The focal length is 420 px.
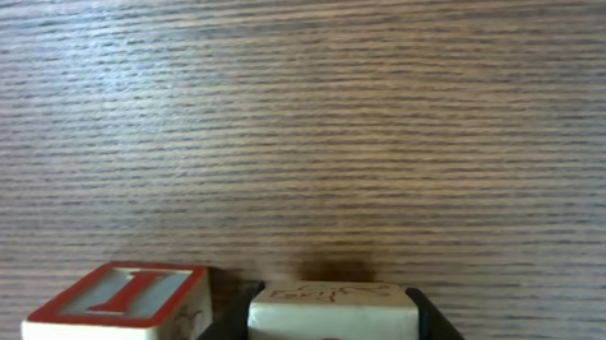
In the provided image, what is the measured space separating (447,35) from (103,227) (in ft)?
0.333

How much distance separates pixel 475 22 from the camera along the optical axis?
0.091 m

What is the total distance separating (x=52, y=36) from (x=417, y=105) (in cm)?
9.3

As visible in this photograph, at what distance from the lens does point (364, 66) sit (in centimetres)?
9.7

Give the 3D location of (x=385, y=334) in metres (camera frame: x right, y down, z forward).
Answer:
(0.016, 0.031, 0.078)

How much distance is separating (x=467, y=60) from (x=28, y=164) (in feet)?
0.382

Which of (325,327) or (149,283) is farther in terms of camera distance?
(149,283)

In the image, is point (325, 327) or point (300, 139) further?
point (300, 139)

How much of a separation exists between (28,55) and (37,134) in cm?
2.0

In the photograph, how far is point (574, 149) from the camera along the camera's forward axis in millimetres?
93

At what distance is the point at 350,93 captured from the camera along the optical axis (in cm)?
9.9

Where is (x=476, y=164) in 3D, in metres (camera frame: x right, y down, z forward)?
(0.042, -0.001, 0.097)

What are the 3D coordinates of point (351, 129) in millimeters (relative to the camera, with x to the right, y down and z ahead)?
(12, -10, 100)

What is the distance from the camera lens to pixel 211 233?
4.40 inches

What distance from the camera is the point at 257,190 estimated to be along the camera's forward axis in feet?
0.353

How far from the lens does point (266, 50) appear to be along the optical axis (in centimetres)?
10.0

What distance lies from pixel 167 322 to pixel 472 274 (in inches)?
2.89

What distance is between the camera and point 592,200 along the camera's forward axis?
95 millimetres

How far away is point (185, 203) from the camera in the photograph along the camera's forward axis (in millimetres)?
111

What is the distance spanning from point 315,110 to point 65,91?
0.065m
